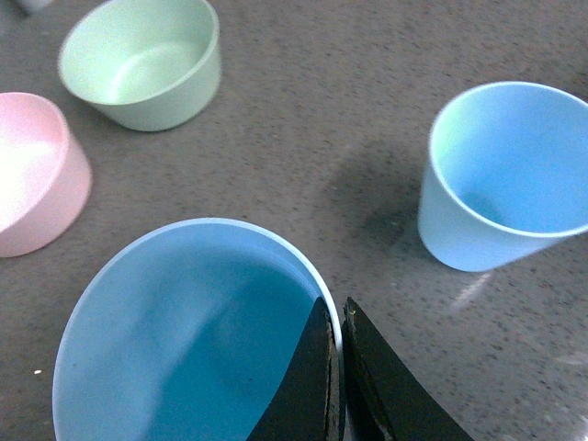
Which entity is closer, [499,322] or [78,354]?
[78,354]

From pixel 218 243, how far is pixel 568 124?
15.6 centimetres

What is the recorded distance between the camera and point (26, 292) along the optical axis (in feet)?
0.802

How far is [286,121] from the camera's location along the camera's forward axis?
10.76 inches

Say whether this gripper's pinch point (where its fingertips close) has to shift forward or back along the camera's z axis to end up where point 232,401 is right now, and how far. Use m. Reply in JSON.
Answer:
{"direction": "forward", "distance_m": 0.048}

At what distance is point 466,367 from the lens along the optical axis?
194mm

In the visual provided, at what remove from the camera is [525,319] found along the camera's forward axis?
0.201 meters

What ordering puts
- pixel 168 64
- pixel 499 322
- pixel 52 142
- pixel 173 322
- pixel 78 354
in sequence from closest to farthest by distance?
pixel 78 354 → pixel 173 322 → pixel 499 322 → pixel 52 142 → pixel 168 64

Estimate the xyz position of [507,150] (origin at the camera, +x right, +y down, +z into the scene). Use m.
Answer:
(0.110, -0.039, 0.188)

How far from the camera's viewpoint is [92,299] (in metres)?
0.103

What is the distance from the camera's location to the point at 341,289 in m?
0.218

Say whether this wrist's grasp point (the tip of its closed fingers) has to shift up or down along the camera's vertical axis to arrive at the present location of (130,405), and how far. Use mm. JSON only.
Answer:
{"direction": "down", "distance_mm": 35}

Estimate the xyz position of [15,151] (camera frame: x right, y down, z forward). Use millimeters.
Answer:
(-215, -58, 280)

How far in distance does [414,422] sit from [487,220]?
0.101 meters

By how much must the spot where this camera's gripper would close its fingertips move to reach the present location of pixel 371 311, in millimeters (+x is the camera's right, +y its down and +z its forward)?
(36, 28, 110)

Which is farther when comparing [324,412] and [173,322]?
[173,322]

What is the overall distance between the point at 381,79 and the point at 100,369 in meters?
0.261

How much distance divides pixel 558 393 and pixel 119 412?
20.4 cm

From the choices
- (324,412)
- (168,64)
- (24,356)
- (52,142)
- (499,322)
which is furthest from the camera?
(168,64)

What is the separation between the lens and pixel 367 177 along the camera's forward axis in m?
0.246

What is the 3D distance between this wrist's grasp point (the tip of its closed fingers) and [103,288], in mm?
64

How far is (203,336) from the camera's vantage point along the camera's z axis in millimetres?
152

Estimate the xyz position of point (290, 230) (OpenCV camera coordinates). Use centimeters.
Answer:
(-0.2, 0.3, 23.8)

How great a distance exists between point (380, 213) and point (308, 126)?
3.40 inches

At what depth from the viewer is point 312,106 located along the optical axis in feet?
0.906

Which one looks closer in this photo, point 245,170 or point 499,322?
point 499,322

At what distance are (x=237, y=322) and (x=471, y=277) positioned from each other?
0.458 feet
